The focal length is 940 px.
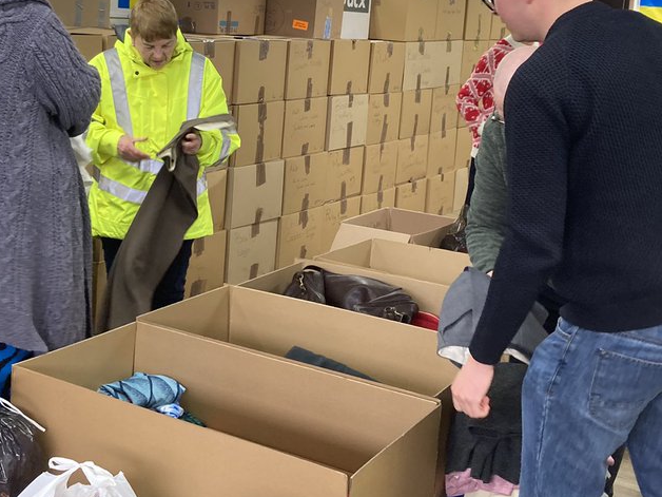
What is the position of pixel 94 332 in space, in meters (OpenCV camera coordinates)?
(-0.76, 0.27, 2.98)

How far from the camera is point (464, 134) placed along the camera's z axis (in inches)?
270

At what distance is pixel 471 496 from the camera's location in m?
1.88

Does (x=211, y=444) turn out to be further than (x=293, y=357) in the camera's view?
No

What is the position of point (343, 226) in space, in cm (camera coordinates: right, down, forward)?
(4, -8, 343)

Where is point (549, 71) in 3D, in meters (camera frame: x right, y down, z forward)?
(0.32, -0.26, 1.39)

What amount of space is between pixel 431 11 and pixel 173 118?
3240mm

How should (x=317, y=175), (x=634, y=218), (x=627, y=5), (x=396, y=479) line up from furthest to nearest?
(x=627, y=5), (x=317, y=175), (x=396, y=479), (x=634, y=218)

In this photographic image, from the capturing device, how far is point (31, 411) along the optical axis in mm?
1837

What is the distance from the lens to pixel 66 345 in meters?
1.95

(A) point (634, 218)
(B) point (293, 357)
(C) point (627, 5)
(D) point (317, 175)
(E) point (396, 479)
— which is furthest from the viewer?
(C) point (627, 5)

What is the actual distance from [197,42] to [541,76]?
275cm

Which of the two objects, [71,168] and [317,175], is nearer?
[71,168]

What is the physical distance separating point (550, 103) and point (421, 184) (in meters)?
4.87

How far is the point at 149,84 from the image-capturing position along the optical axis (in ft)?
9.50

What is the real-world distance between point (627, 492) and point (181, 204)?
1.54 m

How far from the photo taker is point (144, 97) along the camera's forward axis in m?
2.90

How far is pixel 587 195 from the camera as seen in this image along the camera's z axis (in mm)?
1425

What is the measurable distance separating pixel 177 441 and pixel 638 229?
2.78ft

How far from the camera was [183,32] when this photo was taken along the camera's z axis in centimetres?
455

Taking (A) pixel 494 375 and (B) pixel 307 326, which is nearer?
(A) pixel 494 375

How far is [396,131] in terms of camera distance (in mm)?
5755

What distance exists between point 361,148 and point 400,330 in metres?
3.29
